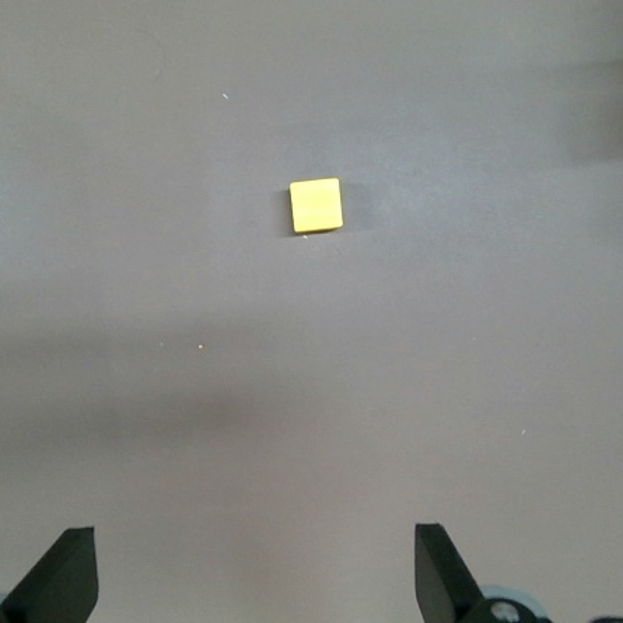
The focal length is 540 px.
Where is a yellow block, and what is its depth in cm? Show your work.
Pixel: (314, 196)
Opposite edges: (313, 179), (319, 229)
Size in pixels = √((319 − 313)² + (229 − 179)²) = 50 px
Actual size ≈ 5.1 cm
Depth = focal length × actual size ÷ size in pixels = 540 × 5.1 ÷ 50 = 55.1 cm
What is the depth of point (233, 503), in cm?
65.7
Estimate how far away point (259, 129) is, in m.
0.583
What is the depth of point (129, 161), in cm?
59.2
